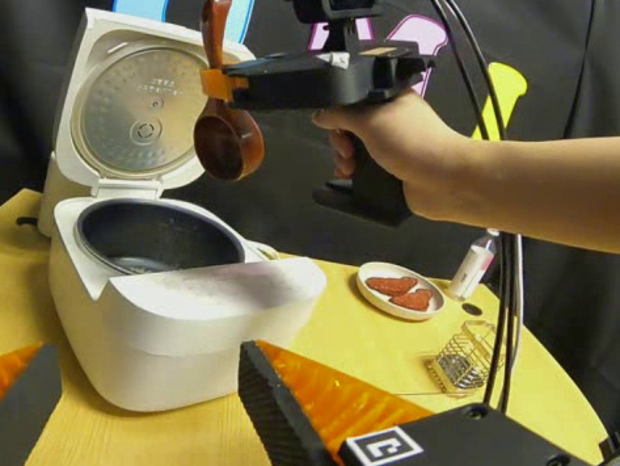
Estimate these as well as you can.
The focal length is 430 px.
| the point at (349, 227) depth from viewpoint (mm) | 1015 |
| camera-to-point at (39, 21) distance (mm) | 579 |
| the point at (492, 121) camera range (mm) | 1017 |
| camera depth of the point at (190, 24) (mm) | 703 |
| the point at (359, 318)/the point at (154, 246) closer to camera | point at (154, 246) |
